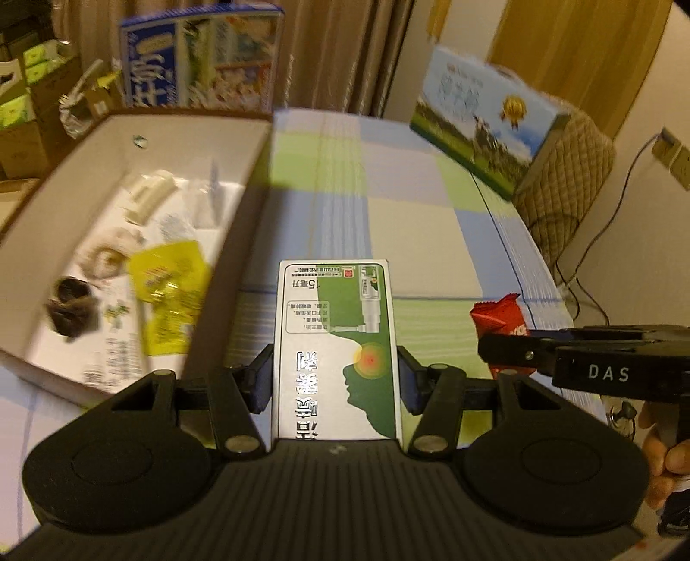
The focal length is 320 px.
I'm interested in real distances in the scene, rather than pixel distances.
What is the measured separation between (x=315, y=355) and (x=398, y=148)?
0.540 meters

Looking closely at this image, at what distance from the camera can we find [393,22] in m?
1.052

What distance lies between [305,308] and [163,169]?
39.2cm

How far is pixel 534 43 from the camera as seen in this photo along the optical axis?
47.3 centimetres

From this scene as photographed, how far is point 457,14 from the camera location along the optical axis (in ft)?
2.091

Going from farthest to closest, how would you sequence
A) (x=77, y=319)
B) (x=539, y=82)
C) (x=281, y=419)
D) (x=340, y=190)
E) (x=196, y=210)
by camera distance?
(x=539, y=82) → (x=340, y=190) → (x=196, y=210) → (x=77, y=319) → (x=281, y=419)

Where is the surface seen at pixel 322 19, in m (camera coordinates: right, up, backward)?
(-0.067, 1.130, -1.106)

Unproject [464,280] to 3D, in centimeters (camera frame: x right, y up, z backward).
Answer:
(16.5, -0.9, -39.7)

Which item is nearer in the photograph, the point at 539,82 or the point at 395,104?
the point at 539,82

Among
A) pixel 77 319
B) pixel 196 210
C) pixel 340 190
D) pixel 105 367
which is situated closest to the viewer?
pixel 105 367

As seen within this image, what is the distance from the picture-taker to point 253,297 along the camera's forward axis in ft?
1.077

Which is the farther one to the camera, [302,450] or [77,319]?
[77,319]

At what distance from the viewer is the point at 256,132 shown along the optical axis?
0.365 m

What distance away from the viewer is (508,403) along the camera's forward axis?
0.070 m

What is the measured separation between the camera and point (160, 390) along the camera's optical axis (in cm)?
7.6

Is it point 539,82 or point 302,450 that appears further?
point 539,82

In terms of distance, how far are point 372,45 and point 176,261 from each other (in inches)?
51.84

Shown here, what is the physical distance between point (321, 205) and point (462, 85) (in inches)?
14.59

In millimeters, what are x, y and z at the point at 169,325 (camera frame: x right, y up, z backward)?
(-159, -49, -273)

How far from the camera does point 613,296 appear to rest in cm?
66.2

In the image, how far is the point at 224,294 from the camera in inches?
9.70

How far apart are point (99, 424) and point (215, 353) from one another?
0.622 ft

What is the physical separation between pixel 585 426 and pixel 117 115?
0.515 m
